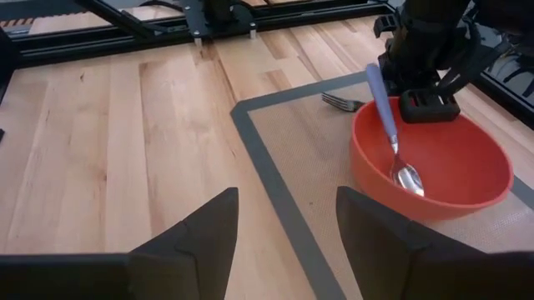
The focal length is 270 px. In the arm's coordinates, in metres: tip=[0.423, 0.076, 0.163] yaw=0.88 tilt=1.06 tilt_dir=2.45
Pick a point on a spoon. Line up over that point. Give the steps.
Spoon: pixel (385, 112)
Where the gripper would land: (277, 298)
Error right in the image ≈ 0.118 m
Error up in the image ≈ 0.163 m
Image right, in the arm's axes = (cos(yaw), sin(yaw)) = (cos(0.88), sin(0.88)) = (0.637, 0.771)
Image up, in the arm's axes = (-sin(yaw), cos(yaw)) = (-0.771, 0.637)
Move = error right · image right + error up · image up = 0.118 · (0.637, 0.771) + 0.163 · (-0.771, 0.637) = (-0.051, 0.195) m
Target = tip + move = (0.423, 0.076) + (-0.051, 0.195) = (0.372, 0.271) m
Distance to move = √((-0.051)² + 0.195²) = 0.202 m
Already lined up (within 0.02 m)? 0.202 ≥ 0.02, so no
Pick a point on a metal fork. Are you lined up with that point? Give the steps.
Metal fork: pixel (339, 102)
Where the gripper would land: (277, 298)
Error right in the image ≈ 0.100 m
Error up in the image ≈ 0.265 m
Image right, in the arm's axes = (cos(yaw), sin(yaw)) = (cos(0.88), sin(0.88)) = (0.637, 0.771)
Image up, in the arm's axes = (-sin(yaw), cos(yaw)) = (-0.771, 0.637)
Move = error right · image right + error up · image up = 0.100 · (0.637, 0.771) + 0.265 · (-0.771, 0.637) = (-0.141, 0.246) m
Target = tip + move = (0.423, 0.076) + (-0.141, 0.246) = (0.282, 0.322) m
Distance to move = √((-0.141)² + 0.246²) = 0.284 m
Lined up (within 0.02 m)? 0.284 ≥ 0.02, so no
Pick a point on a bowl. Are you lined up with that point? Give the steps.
Bowl: pixel (392, 196)
Where the gripper would land: (277, 298)
Error right in the image ≈ 0.102 m
Error up in the image ≈ 0.069 m
Image right, in the arm's axes = (cos(yaw), sin(yaw)) = (cos(0.88), sin(0.88)) = (0.637, 0.771)
Image up, in the arm's axes = (-sin(yaw), cos(yaw)) = (-0.771, 0.637)
Move = error right · image right + error up · image up = 0.102 · (0.637, 0.771) + 0.069 · (-0.771, 0.637) = (0.012, 0.123) m
Target = tip + move = (0.423, 0.076) + (0.012, 0.123) = (0.435, 0.199) m
Distance to move = √(0.012² + 0.123²) = 0.124 m
Lined up (within 0.02 m)? 0.124 ≥ 0.02, so no
